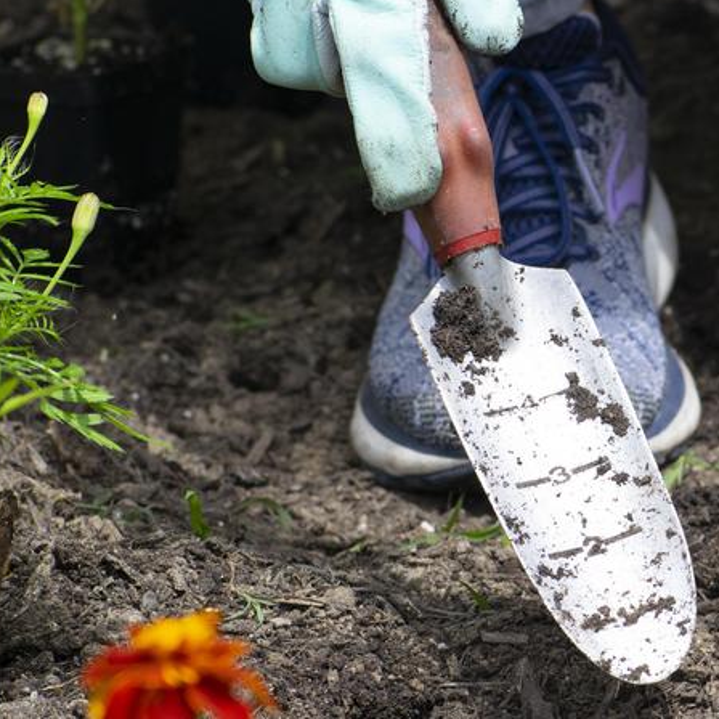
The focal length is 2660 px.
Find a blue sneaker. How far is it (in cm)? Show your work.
Position in the image: (556, 228)
Edges: (440, 487), (625, 36)
Size in pixels = sqrt((625 - 440)^2 + (487 - 36)^2) = 487 px
Physical size ≈ 20.4 cm
Depth = focal length * physical size / size in pixels = 2660 * 20.4 / 487 = 111.4 cm
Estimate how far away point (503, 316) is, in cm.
93.0
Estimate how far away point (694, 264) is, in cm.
124.2
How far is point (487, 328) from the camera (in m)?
0.928
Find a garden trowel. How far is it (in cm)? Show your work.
Position in the image: (546, 418)
Edges: (430, 13), (650, 678)
Size in pixels = sqrt((650 - 430)^2 + (678 - 13)^2) = 700 px
Physical size ≈ 24.2 cm
Depth = focal length * physical size / size in pixels = 2660 * 24.2 / 700 = 92.0 cm
